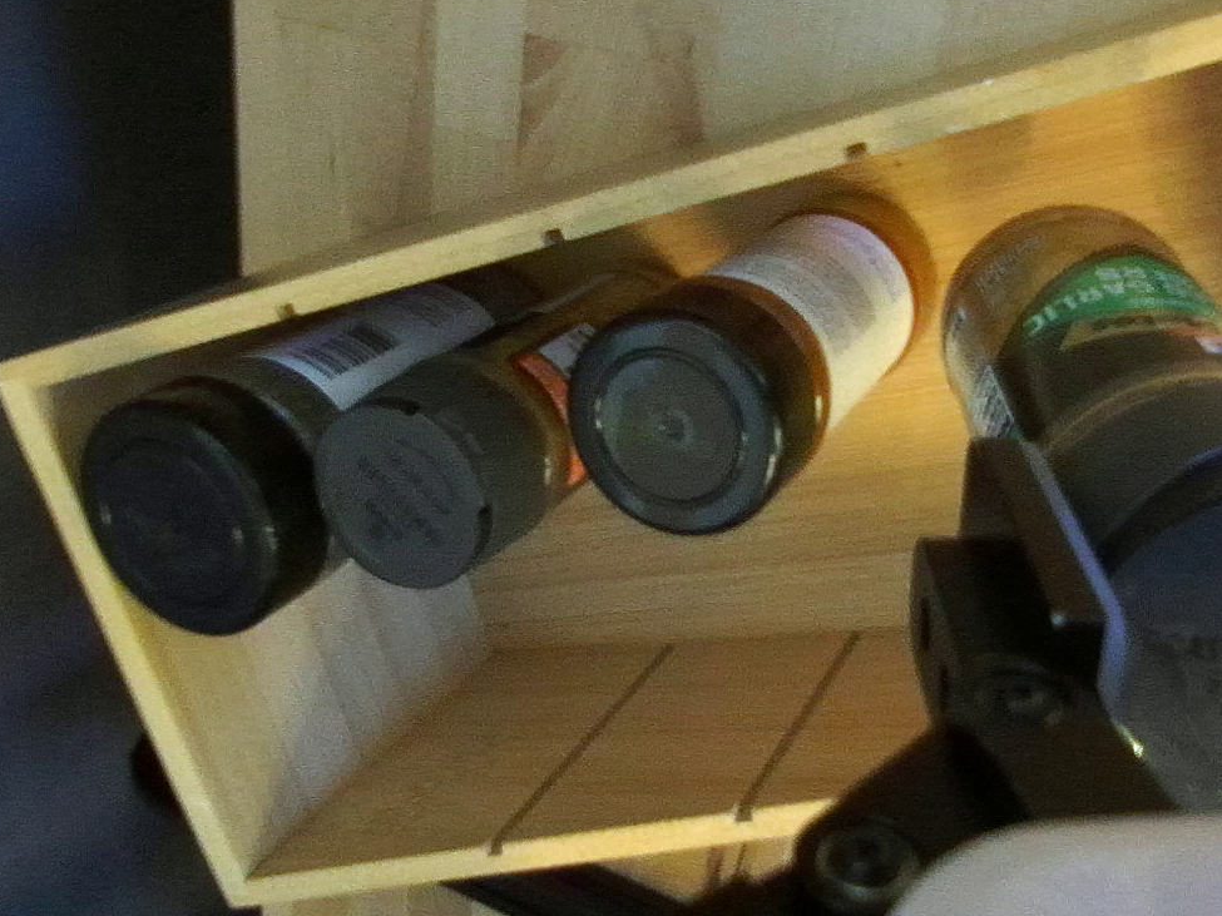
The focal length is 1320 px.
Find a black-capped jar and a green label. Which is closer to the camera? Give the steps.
Black-capped jar: at (722, 379), depth ≈ 23.1 cm
Green label: at (1123, 285), depth ≈ 19.8 cm
Comparison: 19.8 < 23.1
Answer: green label
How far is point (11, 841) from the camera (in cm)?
59.8
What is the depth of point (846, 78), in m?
0.32
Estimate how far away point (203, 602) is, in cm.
28.4
